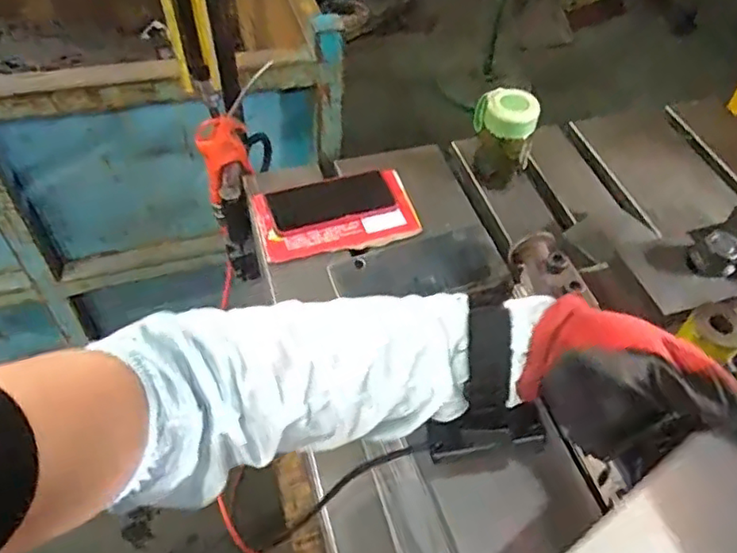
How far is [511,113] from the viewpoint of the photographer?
30.21 inches

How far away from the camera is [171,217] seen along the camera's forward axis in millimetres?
1273

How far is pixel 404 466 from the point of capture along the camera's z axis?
0.55m

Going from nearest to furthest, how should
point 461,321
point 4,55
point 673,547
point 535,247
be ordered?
1. point 673,547
2. point 461,321
3. point 535,247
4. point 4,55

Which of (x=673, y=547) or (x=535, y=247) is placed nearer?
(x=673, y=547)

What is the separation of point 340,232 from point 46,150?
59.7 cm

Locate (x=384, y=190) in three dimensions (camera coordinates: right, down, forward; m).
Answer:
(0.022, -0.115, 0.812)

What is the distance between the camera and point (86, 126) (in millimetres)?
1019

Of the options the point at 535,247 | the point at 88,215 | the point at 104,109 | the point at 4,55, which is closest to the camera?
the point at 535,247

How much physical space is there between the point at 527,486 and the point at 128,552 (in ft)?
4.43

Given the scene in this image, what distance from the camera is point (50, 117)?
38.28 inches

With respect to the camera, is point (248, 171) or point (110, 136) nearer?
point (248, 171)

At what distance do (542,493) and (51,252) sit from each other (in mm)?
1069

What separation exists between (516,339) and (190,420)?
0.566 feet

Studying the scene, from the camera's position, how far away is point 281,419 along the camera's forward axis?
0.33 metres

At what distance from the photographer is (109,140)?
1069 millimetres

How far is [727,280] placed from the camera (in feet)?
1.83

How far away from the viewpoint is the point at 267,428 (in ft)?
1.08

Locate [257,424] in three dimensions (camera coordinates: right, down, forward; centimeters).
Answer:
(-5.8, 7.8, 32.7)

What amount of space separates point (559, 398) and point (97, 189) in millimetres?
1059

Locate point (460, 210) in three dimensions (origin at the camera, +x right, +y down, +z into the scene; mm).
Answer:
(134, -96, 879)

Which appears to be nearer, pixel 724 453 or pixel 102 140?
pixel 724 453

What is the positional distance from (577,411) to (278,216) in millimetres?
561
